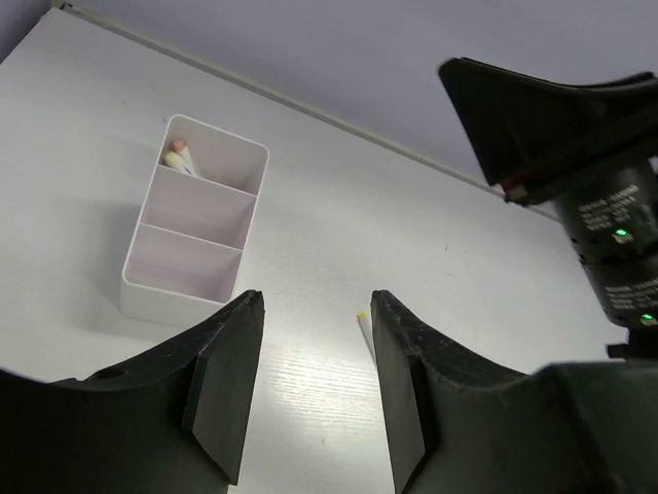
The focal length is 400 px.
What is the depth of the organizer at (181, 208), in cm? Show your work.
Real size ≈ 19.3 cm
Opposite edges: (167, 323), (218, 128)
Size in pixels = √((218 - 167)² + (323 - 128)²) = 202 px
Distance = focal length × real size / size in pixels = 400 × 19.3 / 202 = 38.2 cm
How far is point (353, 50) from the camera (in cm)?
64.9
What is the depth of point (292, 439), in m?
0.392
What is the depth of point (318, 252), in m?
0.528
